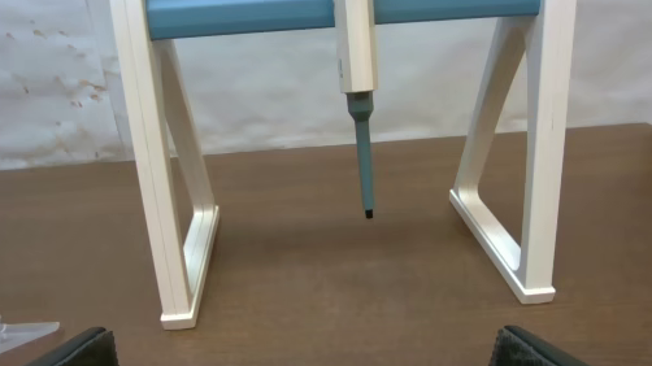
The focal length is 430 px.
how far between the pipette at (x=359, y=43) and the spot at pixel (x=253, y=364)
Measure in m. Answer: Around 0.227m
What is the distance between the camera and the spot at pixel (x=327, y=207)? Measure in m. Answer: Around 0.478m
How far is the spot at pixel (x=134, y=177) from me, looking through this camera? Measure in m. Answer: Around 0.558m
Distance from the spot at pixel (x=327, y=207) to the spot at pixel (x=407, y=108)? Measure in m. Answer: Around 0.227m
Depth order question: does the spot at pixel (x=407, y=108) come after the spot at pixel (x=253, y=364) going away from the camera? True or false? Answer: True
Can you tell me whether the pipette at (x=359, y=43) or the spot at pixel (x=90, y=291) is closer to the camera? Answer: The pipette at (x=359, y=43)
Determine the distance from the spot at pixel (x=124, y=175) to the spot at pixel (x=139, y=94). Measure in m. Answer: Around 0.324m
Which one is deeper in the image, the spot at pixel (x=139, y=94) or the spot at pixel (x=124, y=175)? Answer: The spot at pixel (x=124, y=175)
